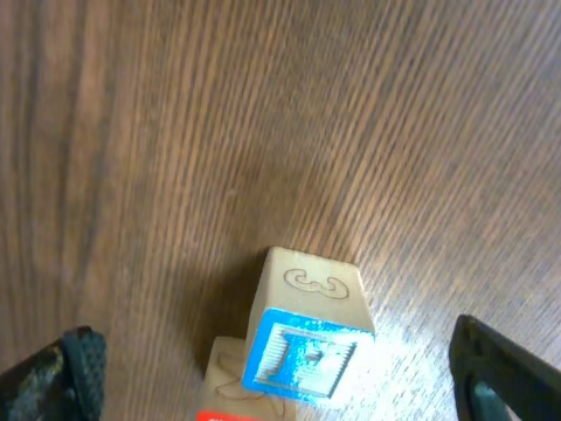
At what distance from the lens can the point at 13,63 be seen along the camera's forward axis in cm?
9.9

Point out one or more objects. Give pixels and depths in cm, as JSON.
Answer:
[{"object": "blue-faced cube", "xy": [307, 340], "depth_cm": 9.7}]

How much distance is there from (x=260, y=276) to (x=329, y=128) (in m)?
0.053

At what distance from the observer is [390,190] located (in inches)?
4.33

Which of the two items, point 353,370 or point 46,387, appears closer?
point 46,387

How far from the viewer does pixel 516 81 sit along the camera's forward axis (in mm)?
96

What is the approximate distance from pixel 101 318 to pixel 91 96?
8.0cm

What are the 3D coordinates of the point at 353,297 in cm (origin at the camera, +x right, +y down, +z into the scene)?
(2.0, 2.4, 10.7)

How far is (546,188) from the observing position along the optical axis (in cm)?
10.8

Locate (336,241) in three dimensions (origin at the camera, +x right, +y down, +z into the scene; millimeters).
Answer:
(17, 10, 118)

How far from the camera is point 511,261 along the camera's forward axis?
0.119 meters

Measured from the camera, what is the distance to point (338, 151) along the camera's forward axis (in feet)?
0.346

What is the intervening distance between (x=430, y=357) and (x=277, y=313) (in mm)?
74

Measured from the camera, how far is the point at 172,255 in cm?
12.2

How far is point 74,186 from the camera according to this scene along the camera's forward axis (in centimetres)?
11.3

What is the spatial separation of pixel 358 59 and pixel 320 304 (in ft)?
0.207

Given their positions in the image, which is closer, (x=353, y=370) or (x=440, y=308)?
(x=353, y=370)
